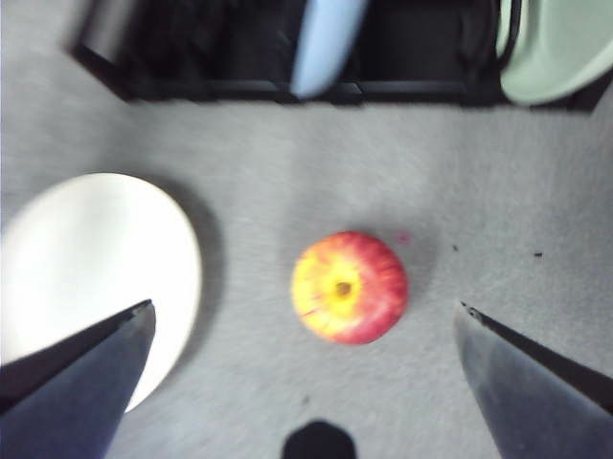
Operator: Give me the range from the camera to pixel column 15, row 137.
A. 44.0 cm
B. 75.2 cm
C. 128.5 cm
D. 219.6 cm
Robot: A
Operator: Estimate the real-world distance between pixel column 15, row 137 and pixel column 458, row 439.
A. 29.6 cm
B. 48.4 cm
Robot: B
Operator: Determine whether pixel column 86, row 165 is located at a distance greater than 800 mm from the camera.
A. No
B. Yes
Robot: A
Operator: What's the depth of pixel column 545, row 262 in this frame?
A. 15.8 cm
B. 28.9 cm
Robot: B
